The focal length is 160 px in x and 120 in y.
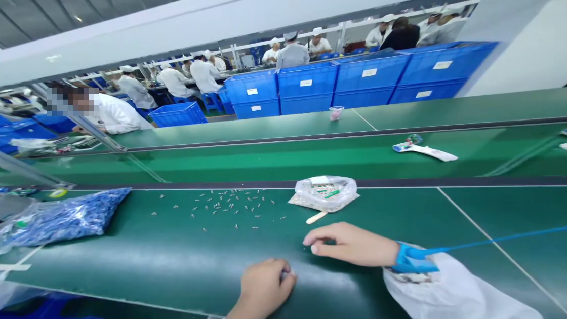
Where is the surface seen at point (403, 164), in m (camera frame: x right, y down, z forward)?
(0.438, 0.027, 0.674)

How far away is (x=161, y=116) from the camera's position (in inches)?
72.19

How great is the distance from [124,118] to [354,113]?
1577 mm

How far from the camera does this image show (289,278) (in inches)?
11.18

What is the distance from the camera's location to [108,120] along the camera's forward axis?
1031 mm

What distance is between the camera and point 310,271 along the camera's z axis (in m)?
0.312

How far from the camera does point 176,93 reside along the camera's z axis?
315.3cm

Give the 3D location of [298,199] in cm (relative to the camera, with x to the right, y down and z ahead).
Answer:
(3.7, 14.6, 43.9)

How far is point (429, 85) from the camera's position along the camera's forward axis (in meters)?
1.854

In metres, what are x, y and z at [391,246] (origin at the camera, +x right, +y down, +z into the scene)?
(0.141, 0.154, 0.228)

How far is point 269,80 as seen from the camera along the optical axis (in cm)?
163.1

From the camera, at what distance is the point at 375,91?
1846 millimetres

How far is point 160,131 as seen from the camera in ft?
4.475
